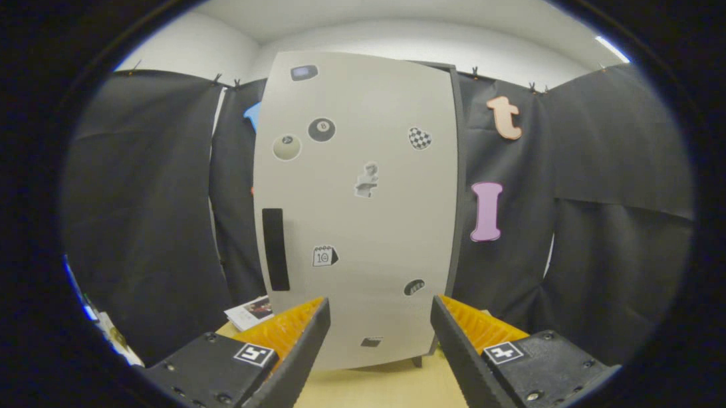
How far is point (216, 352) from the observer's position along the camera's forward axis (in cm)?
5.7

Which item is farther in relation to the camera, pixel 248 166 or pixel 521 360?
pixel 248 166

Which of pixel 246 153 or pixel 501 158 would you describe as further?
pixel 246 153

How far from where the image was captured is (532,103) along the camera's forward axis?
0.696 meters

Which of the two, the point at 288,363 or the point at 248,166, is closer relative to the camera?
the point at 288,363

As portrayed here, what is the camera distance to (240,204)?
1084mm

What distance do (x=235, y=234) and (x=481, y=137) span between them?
1369 mm

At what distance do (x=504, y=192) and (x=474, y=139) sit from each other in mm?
285

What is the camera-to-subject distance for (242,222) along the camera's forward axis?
1091 millimetres

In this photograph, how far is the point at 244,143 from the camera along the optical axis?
1.060m

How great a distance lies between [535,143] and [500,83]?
1.204ft

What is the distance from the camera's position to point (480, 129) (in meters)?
0.773

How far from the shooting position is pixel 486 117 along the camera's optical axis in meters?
0.760

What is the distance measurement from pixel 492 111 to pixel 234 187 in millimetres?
1363

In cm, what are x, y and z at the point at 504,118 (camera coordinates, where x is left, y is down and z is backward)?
(-60.3, -44.7, -73.8)

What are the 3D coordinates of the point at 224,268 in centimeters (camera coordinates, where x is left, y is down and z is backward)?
(89.6, 44.4, -113.5)

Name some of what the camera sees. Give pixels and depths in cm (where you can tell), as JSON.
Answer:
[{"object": "dark vertical handle", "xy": [275, 248]}, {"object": "square marker tag", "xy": [254, 354], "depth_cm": 6.4}, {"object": "cabinet", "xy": [358, 206]}, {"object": "floor", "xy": [375, 399]}]

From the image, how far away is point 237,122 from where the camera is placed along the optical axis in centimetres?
105.2
